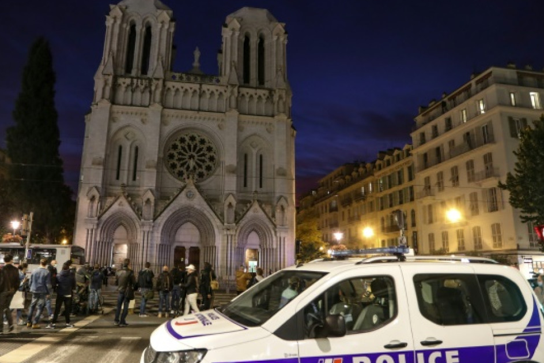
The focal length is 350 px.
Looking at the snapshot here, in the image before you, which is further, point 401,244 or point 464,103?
point 464,103

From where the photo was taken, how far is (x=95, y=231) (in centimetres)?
2418

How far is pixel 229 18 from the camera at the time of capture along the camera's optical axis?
32.9m

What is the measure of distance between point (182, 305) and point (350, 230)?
33542 millimetres

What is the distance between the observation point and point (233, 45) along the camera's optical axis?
1273 inches

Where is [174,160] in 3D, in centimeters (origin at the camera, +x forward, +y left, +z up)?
(2860, 826, 173)

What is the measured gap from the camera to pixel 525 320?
3.89m

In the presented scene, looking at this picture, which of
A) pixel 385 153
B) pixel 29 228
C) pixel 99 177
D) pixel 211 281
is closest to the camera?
pixel 211 281

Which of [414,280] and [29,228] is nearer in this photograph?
[414,280]

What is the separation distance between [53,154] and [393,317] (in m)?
33.9

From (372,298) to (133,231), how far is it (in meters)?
24.2

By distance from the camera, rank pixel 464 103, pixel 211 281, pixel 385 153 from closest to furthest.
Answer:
pixel 211 281 → pixel 464 103 → pixel 385 153

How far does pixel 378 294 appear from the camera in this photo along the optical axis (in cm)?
401

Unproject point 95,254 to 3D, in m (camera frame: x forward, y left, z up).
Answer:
(23.62, 12.76, -5.22)

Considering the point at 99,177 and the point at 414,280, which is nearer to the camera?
the point at 414,280

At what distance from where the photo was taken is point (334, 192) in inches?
1998

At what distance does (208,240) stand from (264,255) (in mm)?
4535

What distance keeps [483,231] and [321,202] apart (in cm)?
2787

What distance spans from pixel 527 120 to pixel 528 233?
27.3 ft

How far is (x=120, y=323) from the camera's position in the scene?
967 cm

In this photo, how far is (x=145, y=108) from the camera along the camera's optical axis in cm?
2831

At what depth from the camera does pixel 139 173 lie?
27271mm

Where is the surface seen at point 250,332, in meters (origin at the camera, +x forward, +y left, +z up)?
(2.98, 0.19, -1.30)
